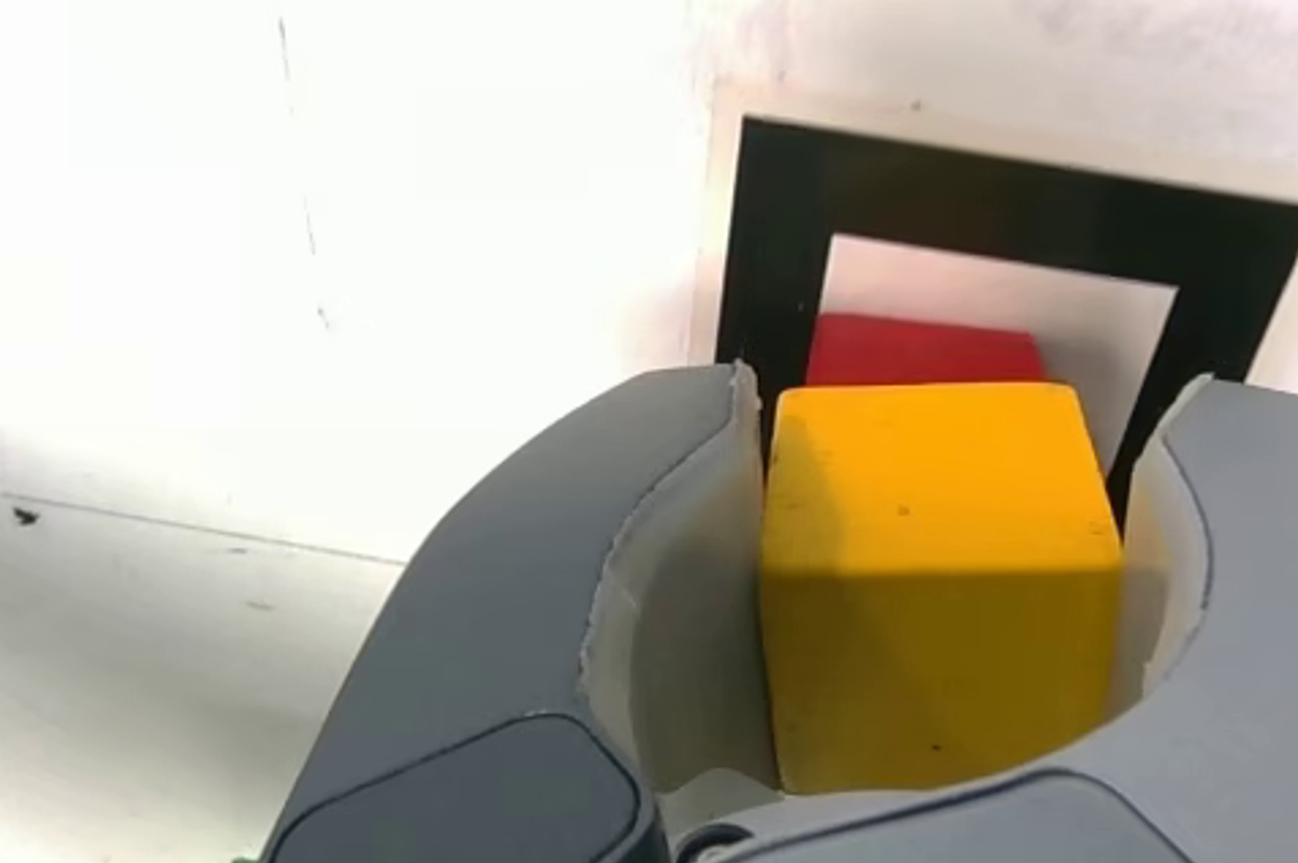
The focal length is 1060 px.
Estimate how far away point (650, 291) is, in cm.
19.6
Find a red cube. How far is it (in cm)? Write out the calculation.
Location: (924, 348)
Edge pixels: (813, 348), (1038, 348)
Span in the image = 1038 - 813 = 225 px
Actual span ~ 4.0 cm
Depth = focal length * actual span / span in the image = 1060 * 4.0 / 225 = 18.8 cm
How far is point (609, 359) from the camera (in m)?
0.204
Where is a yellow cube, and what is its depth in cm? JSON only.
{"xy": [940, 579], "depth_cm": 11.7}
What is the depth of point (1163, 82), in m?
0.167
